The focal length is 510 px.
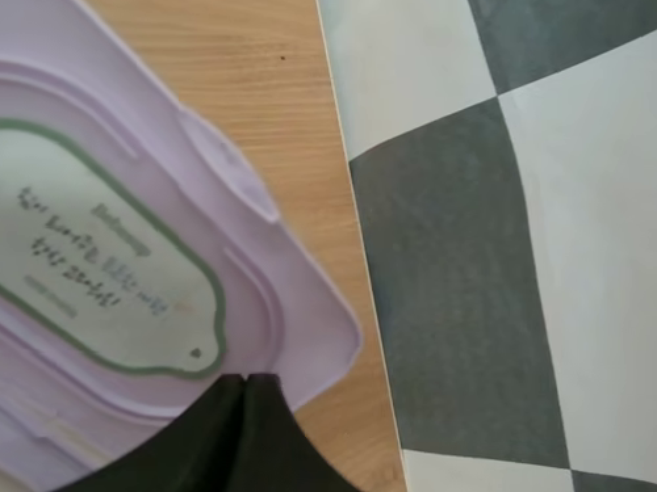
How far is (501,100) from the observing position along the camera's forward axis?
0.709ft

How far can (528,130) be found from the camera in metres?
0.210

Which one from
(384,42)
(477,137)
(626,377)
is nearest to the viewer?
(626,377)

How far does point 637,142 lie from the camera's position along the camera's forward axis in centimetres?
17.7

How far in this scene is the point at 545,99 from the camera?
0.204 meters

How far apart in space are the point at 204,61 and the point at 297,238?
94mm

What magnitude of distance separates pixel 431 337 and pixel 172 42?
184 millimetres

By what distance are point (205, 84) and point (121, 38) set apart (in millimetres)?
40

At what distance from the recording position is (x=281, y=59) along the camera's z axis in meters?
0.264

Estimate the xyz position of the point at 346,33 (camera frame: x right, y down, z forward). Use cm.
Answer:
(0.9, -11.5, 27.6)

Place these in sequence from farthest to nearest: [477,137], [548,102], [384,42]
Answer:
[384,42], [477,137], [548,102]

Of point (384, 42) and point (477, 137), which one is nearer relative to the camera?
point (477, 137)

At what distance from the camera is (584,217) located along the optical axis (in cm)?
19.4

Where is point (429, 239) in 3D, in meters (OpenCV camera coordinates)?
(0.048, -0.003, 0.248)

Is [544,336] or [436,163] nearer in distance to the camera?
[544,336]

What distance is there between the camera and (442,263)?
0.802 feet

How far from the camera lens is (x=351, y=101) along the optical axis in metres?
0.275

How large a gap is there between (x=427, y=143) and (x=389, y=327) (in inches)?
3.77

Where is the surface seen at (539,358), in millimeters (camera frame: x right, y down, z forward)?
(86, 46, 210)

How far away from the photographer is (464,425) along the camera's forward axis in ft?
0.780

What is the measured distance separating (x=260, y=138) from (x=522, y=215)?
0.125 meters

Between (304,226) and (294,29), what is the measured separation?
109mm

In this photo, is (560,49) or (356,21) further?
(356,21)
